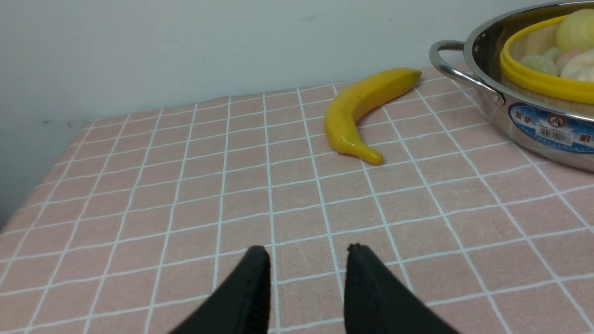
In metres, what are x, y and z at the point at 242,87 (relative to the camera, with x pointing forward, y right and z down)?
(0.543, -0.073, -0.109)

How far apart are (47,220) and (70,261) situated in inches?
2.92

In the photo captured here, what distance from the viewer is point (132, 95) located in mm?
541

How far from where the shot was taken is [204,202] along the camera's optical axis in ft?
1.237

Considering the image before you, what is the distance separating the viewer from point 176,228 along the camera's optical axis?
354 mm

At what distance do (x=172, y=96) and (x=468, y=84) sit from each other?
36.1 cm

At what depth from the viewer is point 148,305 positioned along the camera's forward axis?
0.293 meters

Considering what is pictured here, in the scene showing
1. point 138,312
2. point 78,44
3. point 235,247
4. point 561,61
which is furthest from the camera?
point 78,44

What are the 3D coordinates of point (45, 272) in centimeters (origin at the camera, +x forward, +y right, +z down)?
(33.4, -20.1, 7.9)

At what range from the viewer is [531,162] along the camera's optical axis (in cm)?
35.8

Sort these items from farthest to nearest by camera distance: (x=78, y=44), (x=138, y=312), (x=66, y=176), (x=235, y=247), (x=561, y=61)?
(x=78, y=44) > (x=66, y=176) > (x=561, y=61) > (x=235, y=247) > (x=138, y=312)

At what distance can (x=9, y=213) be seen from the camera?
645 mm

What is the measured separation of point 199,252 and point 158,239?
0.044m

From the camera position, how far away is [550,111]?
12.04 inches

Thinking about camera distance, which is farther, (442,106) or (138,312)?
(442,106)

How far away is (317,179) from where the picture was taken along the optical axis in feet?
1.250

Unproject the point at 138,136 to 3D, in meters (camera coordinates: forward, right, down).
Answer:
(0.494, -0.188, -0.042)

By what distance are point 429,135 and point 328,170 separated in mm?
108

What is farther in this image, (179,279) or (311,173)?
(311,173)

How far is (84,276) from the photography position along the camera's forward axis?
0.324 meters

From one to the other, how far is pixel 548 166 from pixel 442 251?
0.134 metres

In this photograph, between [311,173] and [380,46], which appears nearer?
[311,173]

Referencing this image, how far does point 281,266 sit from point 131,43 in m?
0.350
